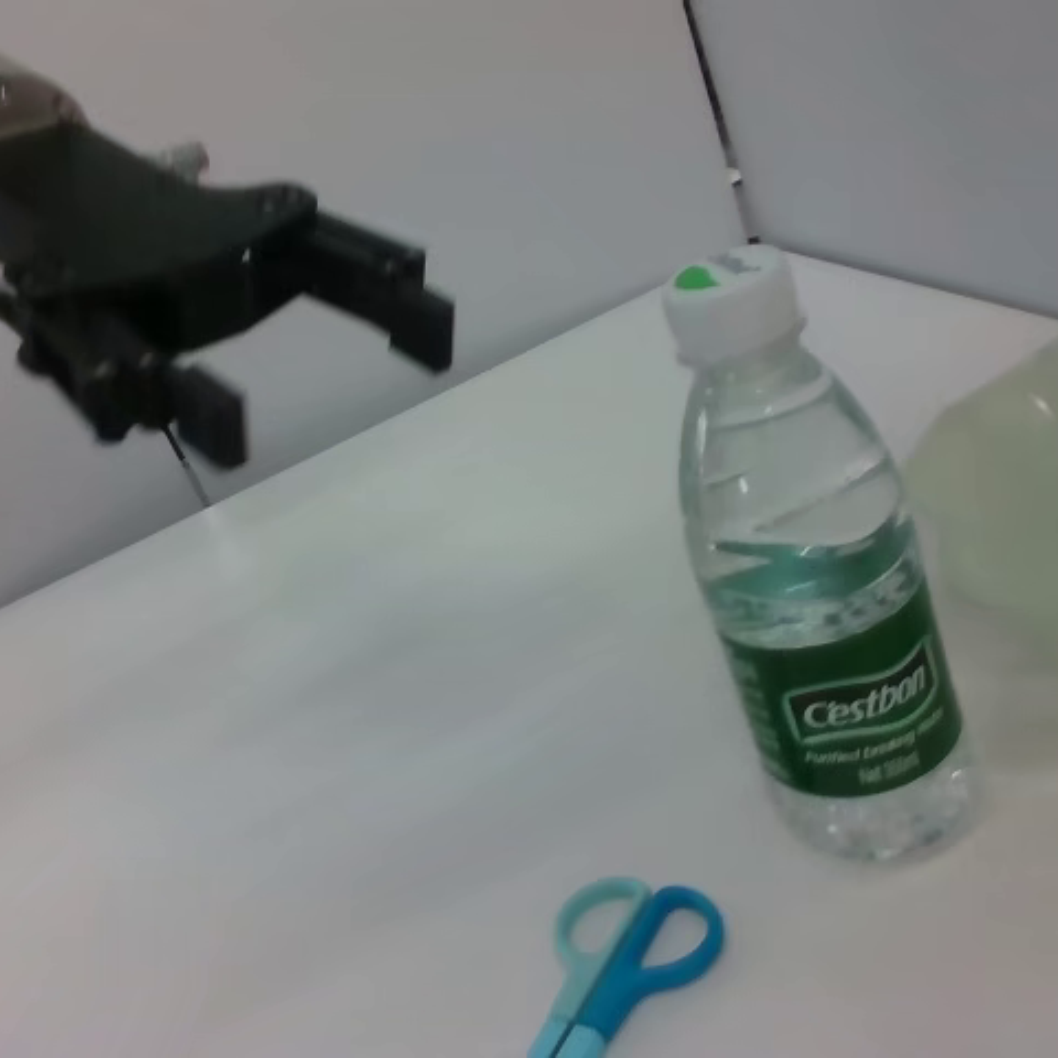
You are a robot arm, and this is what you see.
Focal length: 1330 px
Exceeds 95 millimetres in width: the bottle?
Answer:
no
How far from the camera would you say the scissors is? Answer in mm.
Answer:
380 millimetres
